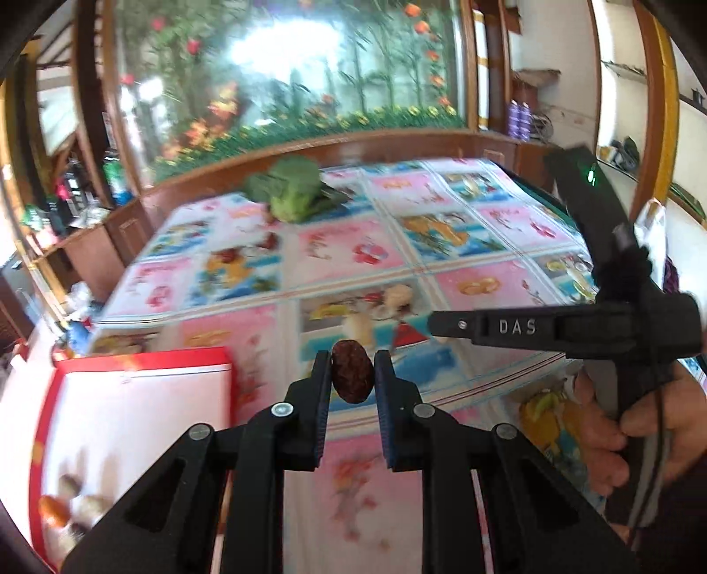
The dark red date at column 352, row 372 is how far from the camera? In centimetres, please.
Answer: Roughly 11.3cm
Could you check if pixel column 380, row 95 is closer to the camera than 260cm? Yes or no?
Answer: Yes
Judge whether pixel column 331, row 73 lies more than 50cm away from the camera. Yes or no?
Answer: Yes
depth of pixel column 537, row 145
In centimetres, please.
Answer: Roughly 107.1cm
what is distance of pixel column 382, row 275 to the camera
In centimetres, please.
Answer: Roughly 29.4cm
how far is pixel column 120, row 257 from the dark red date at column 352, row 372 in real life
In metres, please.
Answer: Roughly 1.535m
